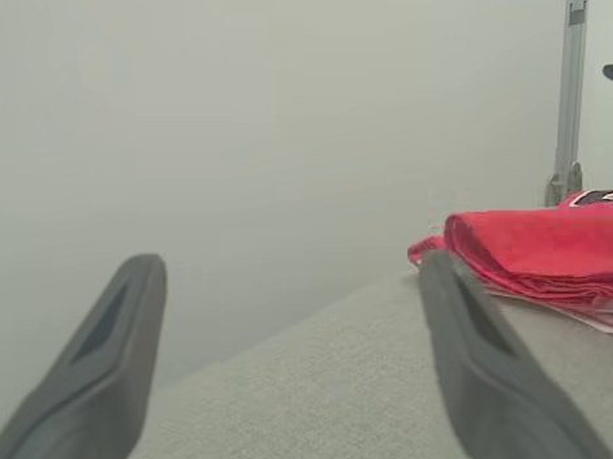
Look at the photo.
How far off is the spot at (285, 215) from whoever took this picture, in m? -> 0.700m, roughly.
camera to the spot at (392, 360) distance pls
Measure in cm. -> Looks like 34.2cm.
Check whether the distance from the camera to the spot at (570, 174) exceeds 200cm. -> No.
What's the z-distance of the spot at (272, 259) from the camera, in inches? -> Roughly 27.6in.
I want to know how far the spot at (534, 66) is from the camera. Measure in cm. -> The spot at (534, 66) sits about 94.8cm away.
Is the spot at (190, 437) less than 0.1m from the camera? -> No.
